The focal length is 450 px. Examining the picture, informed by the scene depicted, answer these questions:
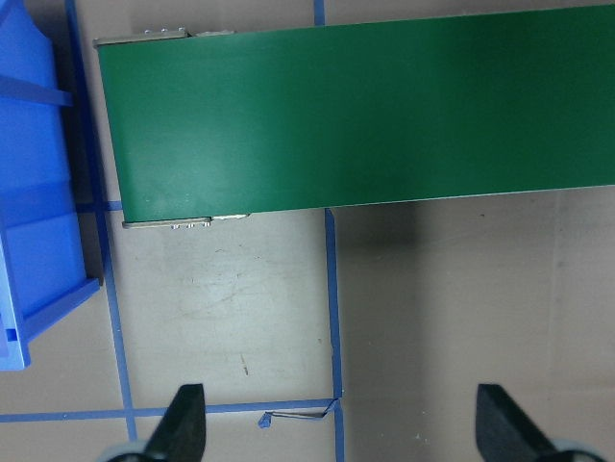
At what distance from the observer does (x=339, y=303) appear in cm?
48.4

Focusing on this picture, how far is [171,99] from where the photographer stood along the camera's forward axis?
0.38 metres

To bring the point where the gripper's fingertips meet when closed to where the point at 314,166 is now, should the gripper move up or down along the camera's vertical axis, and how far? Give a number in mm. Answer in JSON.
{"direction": "up", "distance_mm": 116}

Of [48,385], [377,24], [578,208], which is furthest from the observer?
[48,385]

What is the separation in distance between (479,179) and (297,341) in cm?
25.3

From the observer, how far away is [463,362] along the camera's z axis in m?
0.50

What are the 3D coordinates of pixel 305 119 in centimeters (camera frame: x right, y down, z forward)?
(-0.4, -9.7, 38.3)

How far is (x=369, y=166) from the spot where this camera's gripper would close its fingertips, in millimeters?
259

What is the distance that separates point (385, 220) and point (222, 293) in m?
0.19

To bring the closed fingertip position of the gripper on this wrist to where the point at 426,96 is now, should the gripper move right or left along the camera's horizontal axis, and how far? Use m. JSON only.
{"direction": "right", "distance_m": 0.086}

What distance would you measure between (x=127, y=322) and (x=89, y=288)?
0.06 m

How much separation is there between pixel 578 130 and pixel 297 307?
31.5cm

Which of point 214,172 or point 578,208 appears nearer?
point 214,172

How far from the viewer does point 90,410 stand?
19.96 inches

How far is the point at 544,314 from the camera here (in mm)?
487

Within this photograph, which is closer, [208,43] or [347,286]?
[208,43]

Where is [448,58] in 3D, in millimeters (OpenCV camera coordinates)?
(116, -146, 374)

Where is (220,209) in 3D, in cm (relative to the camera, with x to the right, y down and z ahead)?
(-7.9, -2.1, 39.5)

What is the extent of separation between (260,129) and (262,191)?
0.05 metres

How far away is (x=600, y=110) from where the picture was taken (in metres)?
0.38

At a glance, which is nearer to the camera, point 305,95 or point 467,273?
point 305,95

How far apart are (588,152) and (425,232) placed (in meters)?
0.16

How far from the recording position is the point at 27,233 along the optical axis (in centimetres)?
37.6

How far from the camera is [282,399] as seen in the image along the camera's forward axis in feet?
1.66

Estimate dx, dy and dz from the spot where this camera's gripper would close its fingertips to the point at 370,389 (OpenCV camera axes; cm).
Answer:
(5.6, 11.9, 34.3)

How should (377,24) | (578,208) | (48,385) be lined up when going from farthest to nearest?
(48,385), (578,208), (377,24)

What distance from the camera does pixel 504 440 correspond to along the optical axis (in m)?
0.12
